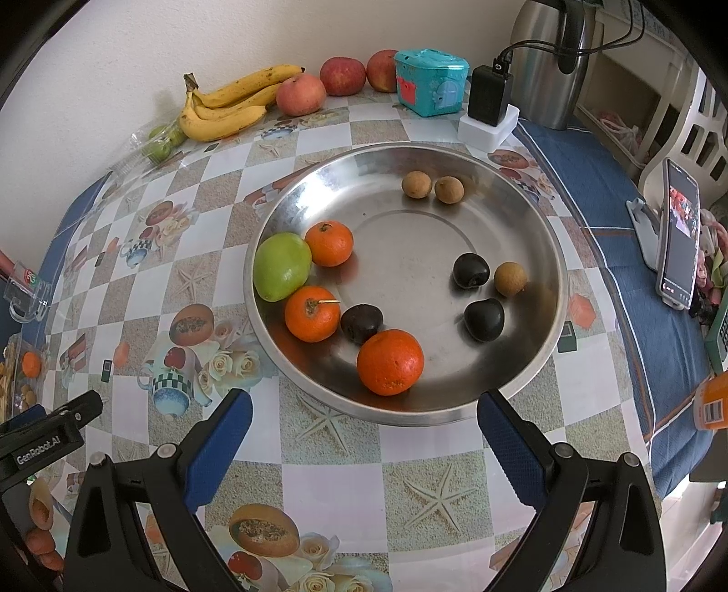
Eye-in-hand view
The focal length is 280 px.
### I'm curious how wide the green fruit at pixel <281, 266> is.
About 1.7 in

### When you look at this picture and think about how far things are from the camera, which would you say is nearer, the green fruit at pixel <281, 266> or the teal toy box?
The green fruit

### From where this photo was taken, how far away is the black charger?
About 8.3 in

